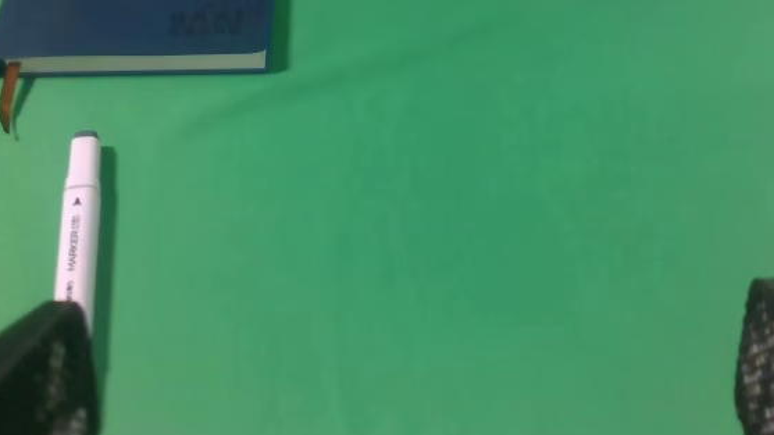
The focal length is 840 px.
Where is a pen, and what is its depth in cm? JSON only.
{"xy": [78, 232], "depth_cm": 39.7}
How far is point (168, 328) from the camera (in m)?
0.384
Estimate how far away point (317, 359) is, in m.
0.376
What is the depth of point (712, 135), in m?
0.462
